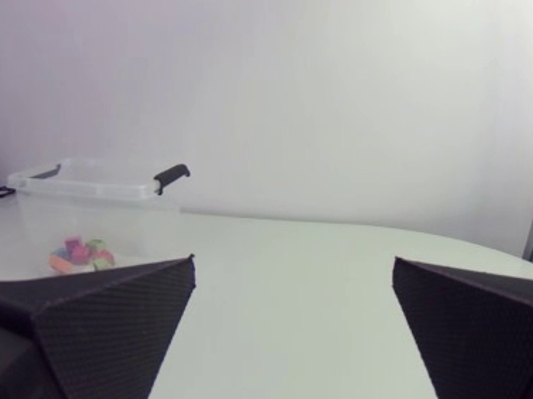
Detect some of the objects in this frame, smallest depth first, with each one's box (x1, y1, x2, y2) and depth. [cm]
- clear plastic bin: [7, 158, 190, 274], 37.3 cm
- colorful toy block: [70, 245, 91, 265], 40.3 cm

